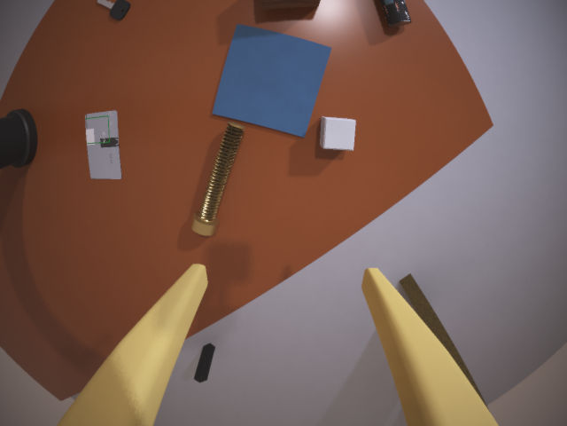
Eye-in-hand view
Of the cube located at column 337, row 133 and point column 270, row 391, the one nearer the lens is the cube located at column 337, row 133.
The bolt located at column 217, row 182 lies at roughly 27.2 centimeters from the camera.
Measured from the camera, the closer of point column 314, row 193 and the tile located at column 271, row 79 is the tile located at column 271, row 79.
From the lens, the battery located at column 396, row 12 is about 20.1 centimeters away.
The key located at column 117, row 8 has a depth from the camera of 20.9 centimeters.
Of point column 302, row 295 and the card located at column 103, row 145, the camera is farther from point column 302, row 295.
